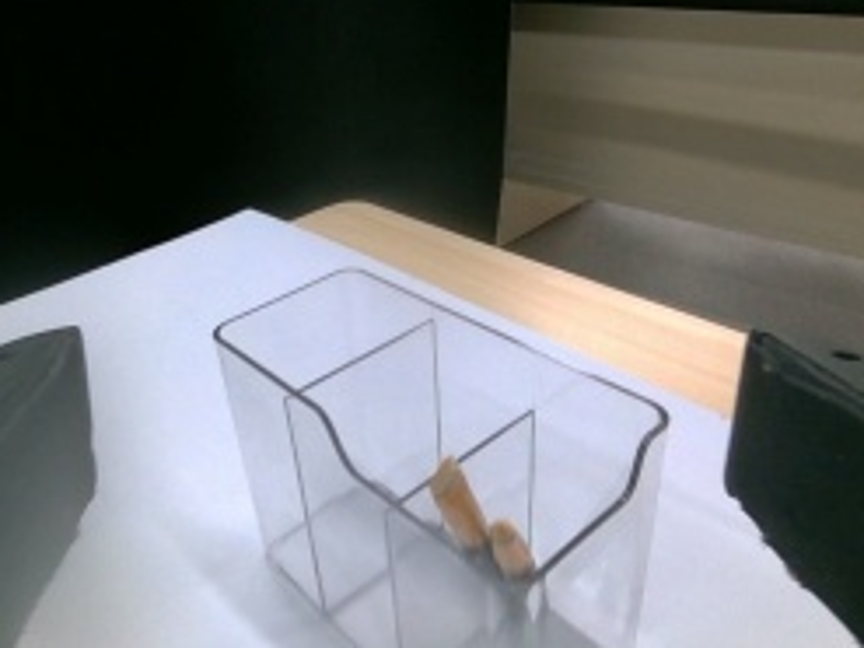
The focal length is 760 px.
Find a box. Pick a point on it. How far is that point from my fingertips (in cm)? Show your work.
Where the fingertips would meet: at (401, 358), depth: about 11.2 cm
Box: at (376, 383), depth: about 23.9 cm
Forward = object depth - fingertip depth = 23.9 - 11.2 = 12.7 cm
Right of the fingertips: about 0.2 cm
Down from the fingertips: about 1.5 cm
Distance = sqrt(forward^2 + right^2 + down^2) = sqrt(12.7^2 + 0.2^2 + 1.5^2) = 12.8 cm
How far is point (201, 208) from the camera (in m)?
1.007
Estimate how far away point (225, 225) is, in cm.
58.7
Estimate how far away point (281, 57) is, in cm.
101.5
